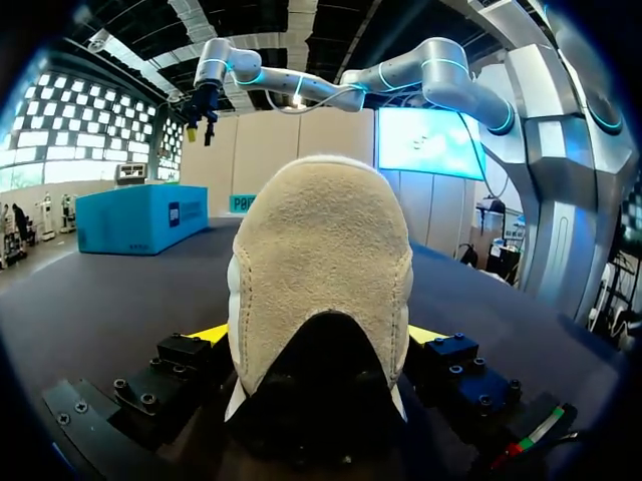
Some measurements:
Looking at this photo, what's the depth of pixel 204,171?
A) 102.9cm
B) 1052.6cm
C) 223.4cm
D) 484.9cm
C)
Tell me the distance between the camera and pixel 417,202.
A) 145.8cm
B) 92.9cm
C) 228.9cm
D) 59.2cm
C)
What's the camera depth reading for pixel 194,289?
A) 22.6cm
B) 38.4cm
A)
Pixel 150,194 is how far from the camera?
A) 18.8cm
B) 29.9cm
B)
Is pixel 211,215 less than 98cm out from the lens?
A) Yes
B) No
B)
Checking: how far is pixel 367,244 from pixel 211,215?
A) 391.9cm
B) 184.9cm
C) 269.2cm
C)
Please compare pixel 417,291 and pixel 367,244 and say which is nearer to the camera.
A) pixel 367,244
B) pixel 417,291
A)
